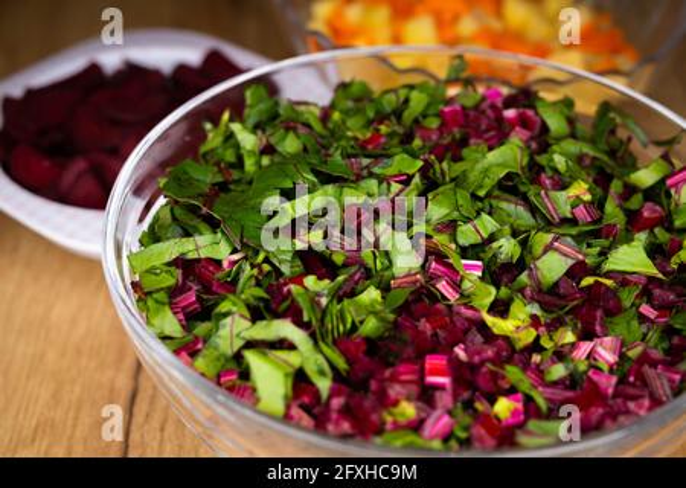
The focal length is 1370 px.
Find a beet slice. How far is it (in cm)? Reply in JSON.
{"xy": [93, 131], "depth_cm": 81.5}
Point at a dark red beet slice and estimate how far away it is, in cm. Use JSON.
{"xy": [34, 170], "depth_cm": 78.9}
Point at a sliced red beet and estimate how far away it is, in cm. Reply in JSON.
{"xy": [51, 105], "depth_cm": 82.8}
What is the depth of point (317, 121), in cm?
71.5
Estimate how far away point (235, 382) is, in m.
0.597
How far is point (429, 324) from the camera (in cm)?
60.7
